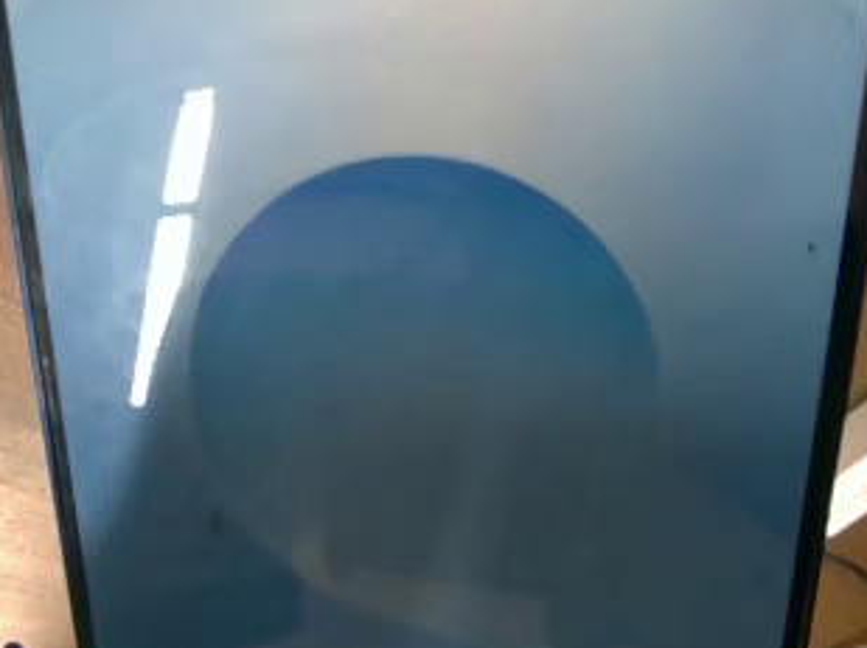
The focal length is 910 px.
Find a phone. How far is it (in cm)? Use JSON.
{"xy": [444, 130], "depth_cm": 7.4}
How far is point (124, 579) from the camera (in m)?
0.09
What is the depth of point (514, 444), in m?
0.08
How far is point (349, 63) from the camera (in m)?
0.07
